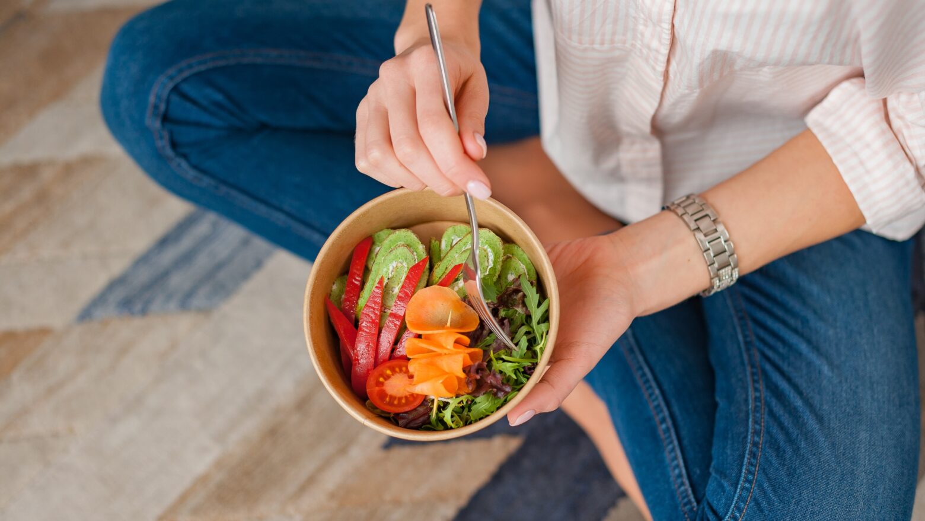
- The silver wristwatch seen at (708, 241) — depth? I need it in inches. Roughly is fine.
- The camera is separated from the silver wristwatch seen at (708, 241) by 21 in.
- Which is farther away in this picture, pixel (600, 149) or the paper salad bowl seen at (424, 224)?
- Between pixel (600, 149) and the paper salad bowl seen at (424, 224), the greater distance from the camera belongs to pixel (600, 149).
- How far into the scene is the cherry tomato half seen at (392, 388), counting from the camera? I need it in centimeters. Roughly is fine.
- Measured from the camera, the cherry tomato half seen at (392, 388) is 47 cm away.
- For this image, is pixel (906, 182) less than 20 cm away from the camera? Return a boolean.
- false
